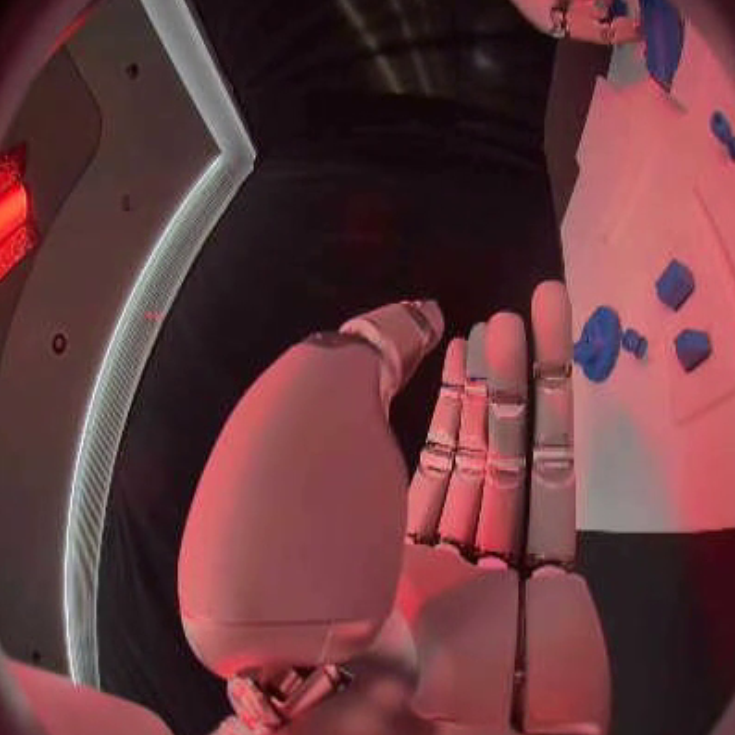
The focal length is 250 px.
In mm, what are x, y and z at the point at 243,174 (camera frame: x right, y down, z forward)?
(-926, -1157, 1552)

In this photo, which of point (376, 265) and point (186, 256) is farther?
point (186, 256)

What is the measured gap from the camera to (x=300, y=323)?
926mm

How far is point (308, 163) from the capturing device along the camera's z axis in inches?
52.44

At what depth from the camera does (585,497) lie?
17.8 centimetres

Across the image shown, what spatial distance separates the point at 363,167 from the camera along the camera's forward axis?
1.159 meters

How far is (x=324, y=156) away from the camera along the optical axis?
51.54 inches

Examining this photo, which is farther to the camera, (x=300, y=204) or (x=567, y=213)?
(x=300, y=204)

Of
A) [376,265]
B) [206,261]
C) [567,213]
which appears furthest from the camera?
[206,261]

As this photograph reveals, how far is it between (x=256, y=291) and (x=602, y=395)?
1178 mm

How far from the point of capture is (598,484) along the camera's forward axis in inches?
6.30

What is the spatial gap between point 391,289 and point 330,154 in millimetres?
956

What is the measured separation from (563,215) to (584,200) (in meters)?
0.107

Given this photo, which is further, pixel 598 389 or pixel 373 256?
pixel 373 256

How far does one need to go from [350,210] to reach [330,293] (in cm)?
37.7

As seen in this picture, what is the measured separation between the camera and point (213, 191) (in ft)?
4.620

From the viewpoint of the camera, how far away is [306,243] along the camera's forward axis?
3.506 feet

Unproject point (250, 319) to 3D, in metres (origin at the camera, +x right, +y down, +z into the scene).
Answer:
(-0.499, -0.171, 1.009)

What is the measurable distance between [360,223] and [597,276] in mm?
955

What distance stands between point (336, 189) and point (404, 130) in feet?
1.649

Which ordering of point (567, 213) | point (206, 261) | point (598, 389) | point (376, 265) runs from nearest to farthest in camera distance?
point (598, 389) → point (567, 213) → point (376, 265) → point (206, 261)

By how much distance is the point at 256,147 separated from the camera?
1.623 m

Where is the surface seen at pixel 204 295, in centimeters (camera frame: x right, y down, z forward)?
(-87.2, -32.3, 117.2)
